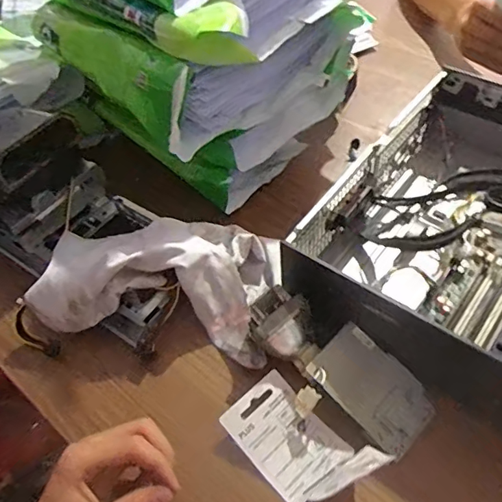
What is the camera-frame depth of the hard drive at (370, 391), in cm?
43.2
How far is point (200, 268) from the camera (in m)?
0.465
